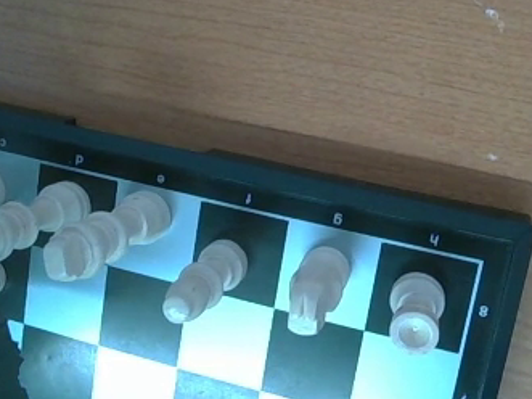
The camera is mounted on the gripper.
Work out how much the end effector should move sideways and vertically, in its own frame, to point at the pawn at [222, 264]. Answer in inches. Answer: left: 1.3 in and down: 2.1 in
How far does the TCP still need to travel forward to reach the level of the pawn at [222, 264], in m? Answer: 0.092 m
